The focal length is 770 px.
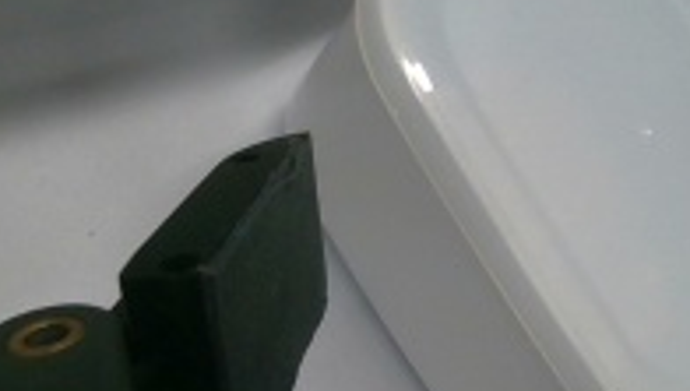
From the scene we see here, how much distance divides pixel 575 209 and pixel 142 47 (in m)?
0.110

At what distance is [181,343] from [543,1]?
4.99 inches

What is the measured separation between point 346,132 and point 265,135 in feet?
0.112

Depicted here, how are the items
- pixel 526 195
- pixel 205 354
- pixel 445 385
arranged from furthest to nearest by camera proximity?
1. pixel 445 385
2. pixel 526 195
3. pixel 205 354

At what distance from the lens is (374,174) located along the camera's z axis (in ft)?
0.554

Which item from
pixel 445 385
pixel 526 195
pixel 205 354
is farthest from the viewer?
pixel 445 385

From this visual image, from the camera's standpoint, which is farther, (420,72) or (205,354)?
(420,72)

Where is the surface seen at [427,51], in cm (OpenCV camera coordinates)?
(1.6, -2.8, 14.8)

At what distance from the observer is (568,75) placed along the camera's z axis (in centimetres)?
16.4

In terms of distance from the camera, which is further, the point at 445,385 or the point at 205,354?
the point at 445,385

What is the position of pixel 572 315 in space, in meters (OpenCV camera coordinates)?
(0.043, 0.023, 0.139)

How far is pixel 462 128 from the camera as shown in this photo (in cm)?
14.5

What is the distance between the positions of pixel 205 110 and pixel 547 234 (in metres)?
0.092

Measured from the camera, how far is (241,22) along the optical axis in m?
0.209

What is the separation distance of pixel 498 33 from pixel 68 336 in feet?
0.366

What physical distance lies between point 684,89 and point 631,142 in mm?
31

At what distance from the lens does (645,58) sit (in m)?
0.180

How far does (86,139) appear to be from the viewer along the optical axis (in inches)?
7.08

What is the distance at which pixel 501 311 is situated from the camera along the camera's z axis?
15.3 cm

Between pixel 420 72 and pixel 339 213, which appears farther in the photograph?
pixel 339 213

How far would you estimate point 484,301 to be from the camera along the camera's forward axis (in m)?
0.157

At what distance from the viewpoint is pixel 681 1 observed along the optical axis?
0.197 meters

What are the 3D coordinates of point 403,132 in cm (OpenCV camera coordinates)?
(1.2, -1.2, 14.8)
